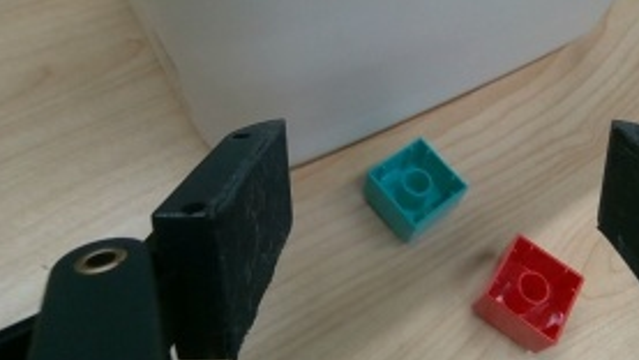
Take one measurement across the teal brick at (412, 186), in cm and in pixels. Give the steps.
Actual size: about 3.8 cm
Endpoints: (378, 216), (445, 159)
Size in the image = sqrt((445 - 378)^2 + (216 - 159)^2) = 88 px
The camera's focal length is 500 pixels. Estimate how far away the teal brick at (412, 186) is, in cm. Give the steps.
Distance from the camera = focal length * actual size / size in the image = 500 * 3.8 / 88 = 21.6 cm
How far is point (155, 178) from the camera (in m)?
0.215
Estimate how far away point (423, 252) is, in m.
0.218
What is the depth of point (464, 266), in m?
0.218
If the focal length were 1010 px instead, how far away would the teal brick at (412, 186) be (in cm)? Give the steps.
Distance from the camera = focal length * actual size / size in the image = 1010 * 3.8 / 88 = 43.6 cm
